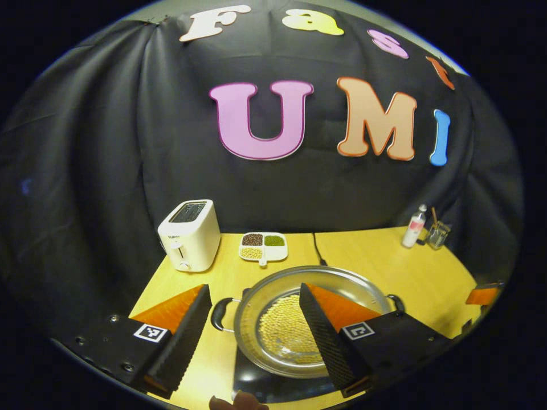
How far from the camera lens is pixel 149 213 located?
557 mm

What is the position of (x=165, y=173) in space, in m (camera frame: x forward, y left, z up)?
(0.513, 0.351, 0.122)

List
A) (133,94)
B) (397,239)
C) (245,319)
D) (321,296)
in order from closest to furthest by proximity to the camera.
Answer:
1. (321,296)
2. (245,319)
3. (133,94)
4. (397,239)

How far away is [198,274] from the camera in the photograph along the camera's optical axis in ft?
1.43

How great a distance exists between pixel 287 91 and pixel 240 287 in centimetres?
61.6

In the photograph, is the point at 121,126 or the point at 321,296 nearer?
the point at 321,296

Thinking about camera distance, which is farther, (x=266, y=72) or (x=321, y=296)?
(x=266, y=72)

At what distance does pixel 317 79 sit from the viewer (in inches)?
15.91

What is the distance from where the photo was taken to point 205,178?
54.3 centimetres

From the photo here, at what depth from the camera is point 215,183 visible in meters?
0.55

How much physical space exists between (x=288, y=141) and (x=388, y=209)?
19.65 inches

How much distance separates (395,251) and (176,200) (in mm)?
813

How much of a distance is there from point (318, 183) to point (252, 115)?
0.31 metres

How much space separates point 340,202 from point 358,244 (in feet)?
0.61

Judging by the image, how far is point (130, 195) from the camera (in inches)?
18.21

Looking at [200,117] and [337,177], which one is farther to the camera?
[337,177]

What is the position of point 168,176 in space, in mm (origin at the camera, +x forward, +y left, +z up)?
(520, 340, 109)

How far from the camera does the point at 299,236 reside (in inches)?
25.35

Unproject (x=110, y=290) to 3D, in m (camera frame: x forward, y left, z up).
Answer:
(0.350, 0.528, -0.323)

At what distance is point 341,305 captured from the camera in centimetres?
10.0

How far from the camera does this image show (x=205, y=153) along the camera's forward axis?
0.51 meters

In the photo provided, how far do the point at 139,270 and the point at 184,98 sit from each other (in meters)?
0.70

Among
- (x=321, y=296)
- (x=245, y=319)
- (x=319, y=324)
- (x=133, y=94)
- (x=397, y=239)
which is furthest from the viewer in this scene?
(x=397, y=239)
